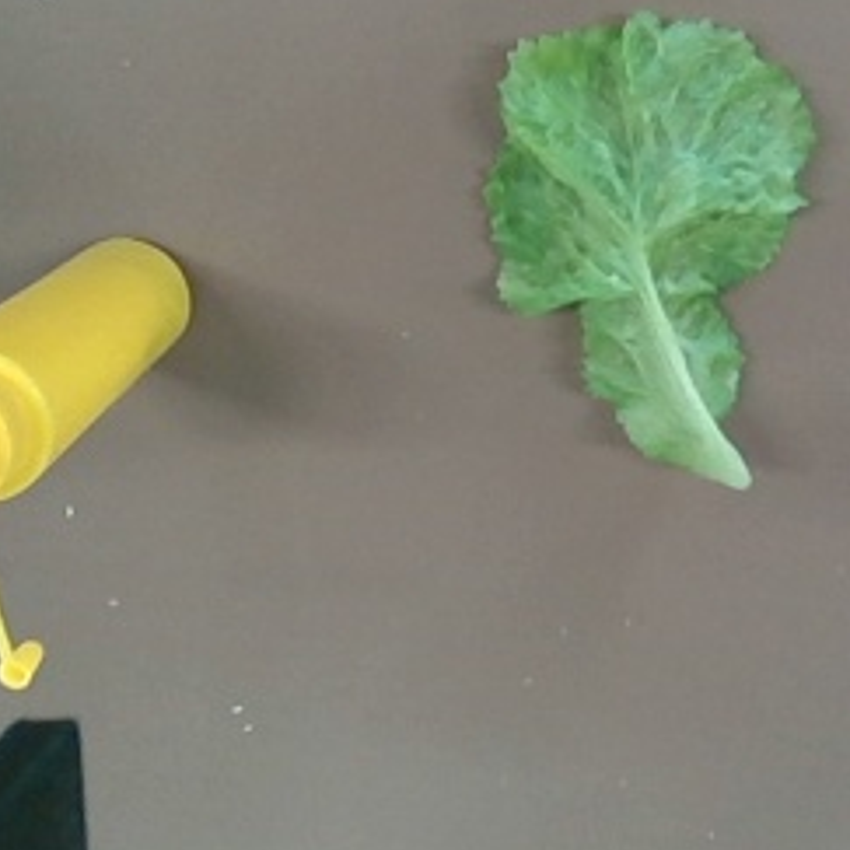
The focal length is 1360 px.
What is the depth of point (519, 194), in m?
0.491
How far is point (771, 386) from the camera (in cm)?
51.5
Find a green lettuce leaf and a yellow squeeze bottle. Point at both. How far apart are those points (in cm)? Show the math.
Green lettuce leaf: pixel (655, 138), depth ≈ 47.3 cm
Yellow squeeze bottle: pixel (1, 393), depth ≈ 36.9 cm
Gap across the image ≈ 20.1 cm
Depth gap = 47.3 − 36.9 = 10.4 cm
Distance = √(gap across the image² + depth gap²) = √(20.1² + 10.4²) = 22.6 cm
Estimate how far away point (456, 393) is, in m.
0.519
